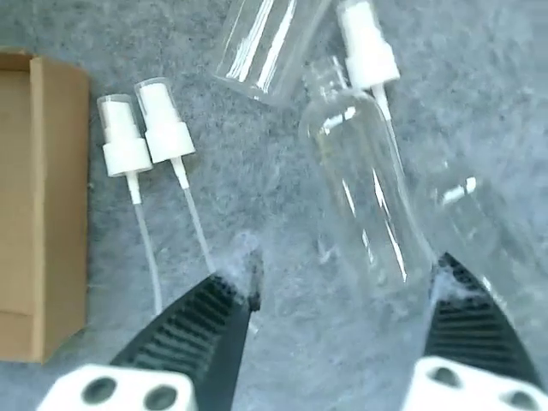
Point (410, 142) appears at a camera distance of 20.2 centimeters.
In camera coordinates, point (35, 373) has a depth of 24.7 centimeters.
The range from the camera to point (411, 113) is 19.9 centimeters.
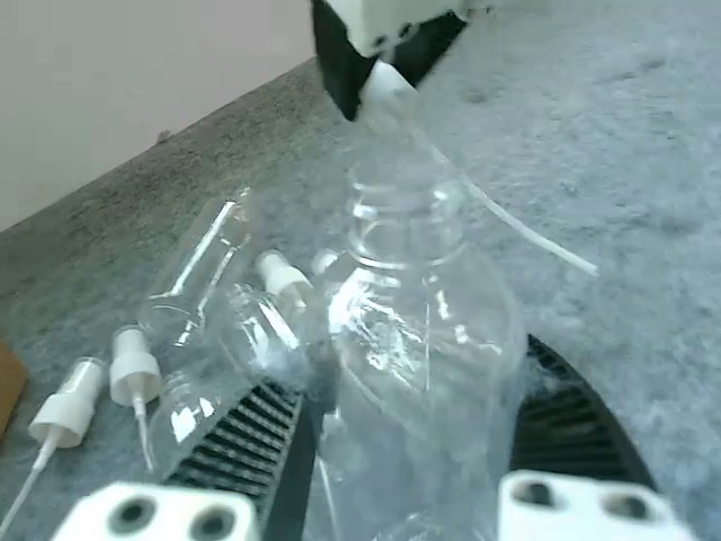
Point (353, 73) appears at a camera distance of 18.1 centimeters.
In camera coordinates, point (386, 97) has a depth of 19.1 centimeters.
The range from the camera to point (212, 86) is 48.2 centimeters.
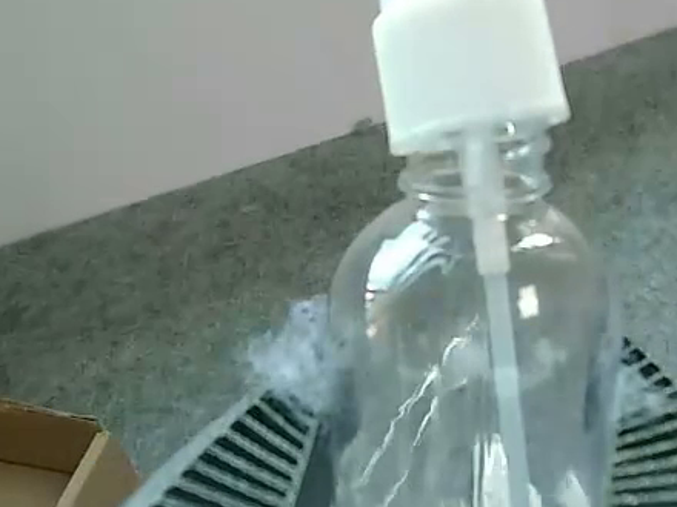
Point (33, 152) appears at a camera distance of 38.5 centimeters.
In camera coordinates, point (493, 218) has a depth of 8.8 centimeters.
The range from the camera to point (176, 248) is 39.3 centimeters.
